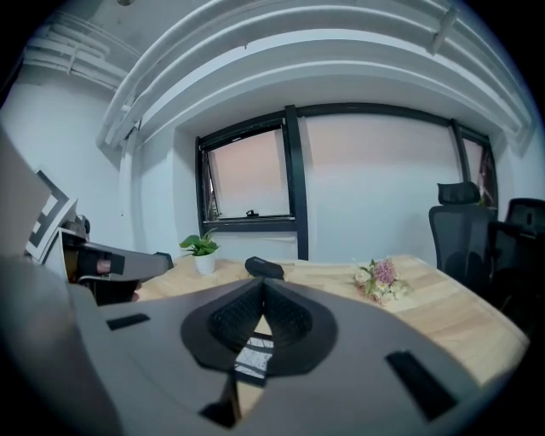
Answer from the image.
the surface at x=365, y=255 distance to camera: 82 centimetres
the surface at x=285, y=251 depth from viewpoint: 98 centimetres
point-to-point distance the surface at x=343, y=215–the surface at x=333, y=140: 56 centimetres
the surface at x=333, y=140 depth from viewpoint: 82 centimetres
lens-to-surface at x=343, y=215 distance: 85 centimetres
